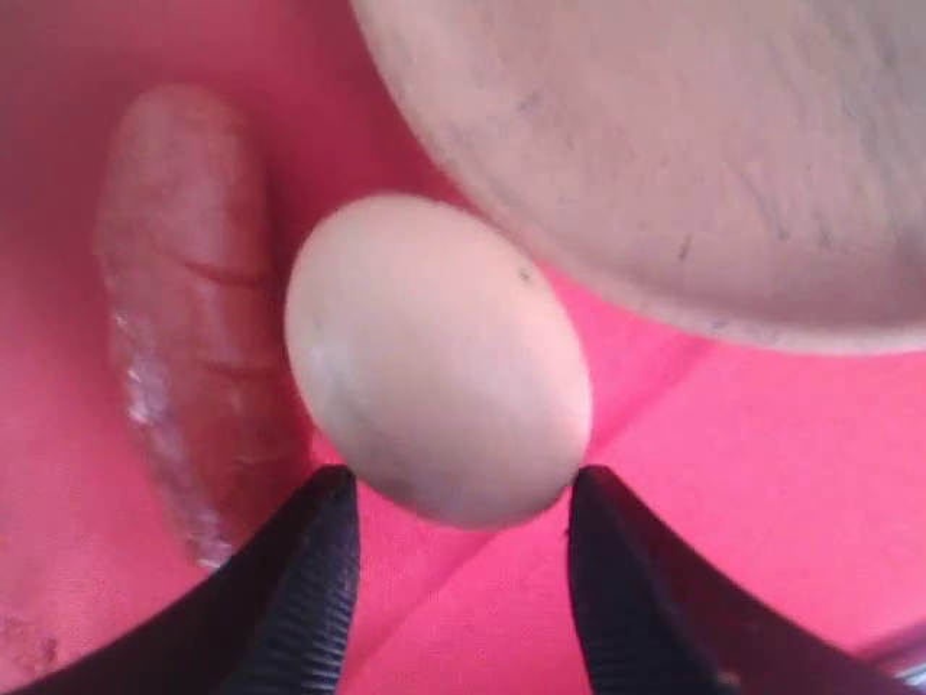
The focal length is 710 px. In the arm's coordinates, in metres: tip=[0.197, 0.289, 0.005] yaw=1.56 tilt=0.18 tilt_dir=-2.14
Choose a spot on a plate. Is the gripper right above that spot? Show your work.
Plate: pixel (680, 161)
Where the gripper would land: (469, 519)
Offset right in the picture ≈ 0.030 m
Offset up in the picture ≈ 0.059 m
Picture right, in the arm's axes = (cos(yaw), sin(yaw)) = (cos(1.56), sin(1.56)) = (0.011, 1.000)
Picture up, in the arm's axes = (-sin(yaw), cos(yaw)) = (-1.000, 0.011)
Move = offset right × picture right + offset up × picture up = 0.030 × (0.011, 1.000) + 0.059 × (-1.000, 0.011) = (-0.059, 0.031) m
Goal = tip + move = (0.197, 0.289) + (-0.059, 0.031) = (0.138, 0.320) m
Distance to move = √((-0.059)² + 0.031²) = 0.067 m
Lined up (within 0.02 m)? 0.067 ≥ 0.02, so no
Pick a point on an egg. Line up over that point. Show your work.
Egg: pixel (436, 364)
Where the gripper would land: (469, 519)
Offset right in the picture ≈ -0.004 m
Offset up in the picture ≈ 0.032 m
Picture right, in the arm's axes = (cos(yaw), sin(yaw)) = (cos(1.56), sin(1.56)) = (0.011, 1.000)
Picture up, in the arm's axes = (-sin(yaw), cos(yaw)) = (-1.000, 0.011)
Move = offset right × picture right + offset up × picture up = -0.004 × (0.011, 1.000) + 0.032 × (-1.000, 0.011) = (-0.032, -0.004) m
Goal = tip + move = (0.197, 0.289) + (-0.032, -0.004) = (0.165, 0.285) m
Distance to move = √((-0.032)² + (-0.004)²) = 0.032 m
Lined up before moving (within 0.02 m)? 0.032 ≥ 0.02, so no
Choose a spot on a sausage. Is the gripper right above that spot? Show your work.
Sausage: pixel (181, 349)
Where the gripper would land: (469, 519)
Offset right in the picture ≈ -0.049 m
Offset up in the picture ≈ 0.027 m
Picture right, in the arm's axes = (cos(yaw), sin(yaw)) = (cos(1.56), sin(1.56)) = (0.011, 1.000)
Picture up, in the arm's axes = (-sin(yaw), cos(yaw)) = (-1.000, 0.011)
Move = offset right × picture right + offset up × picture up = -0.049 × (0.011, 1.000) + 0.027 × (-1.000, 0.011) = (-0.028, -0.049) m
Goal = tip + move = (0.197, 0.289) + (-0.028, -0.049) = (0.169, 0.240) m
Distance to move = √((-0.028)² + (-0.049)²) = 0.056 m
Lined up (within 0.02 m)? 0.056 ≥ 0.02, so no
